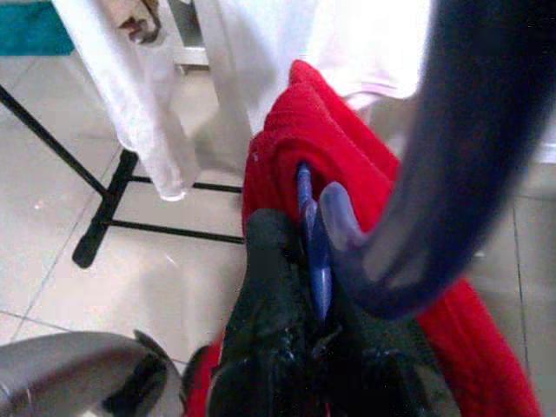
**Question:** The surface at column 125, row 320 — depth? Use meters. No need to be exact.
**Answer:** 0.79

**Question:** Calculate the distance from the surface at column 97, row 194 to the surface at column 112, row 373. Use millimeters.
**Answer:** 727

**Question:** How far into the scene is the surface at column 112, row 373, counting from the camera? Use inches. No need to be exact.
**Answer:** 15

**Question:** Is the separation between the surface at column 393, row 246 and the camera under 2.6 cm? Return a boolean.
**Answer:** false

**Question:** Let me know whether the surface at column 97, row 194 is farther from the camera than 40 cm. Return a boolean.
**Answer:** true

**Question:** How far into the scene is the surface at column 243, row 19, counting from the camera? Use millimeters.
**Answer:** 399

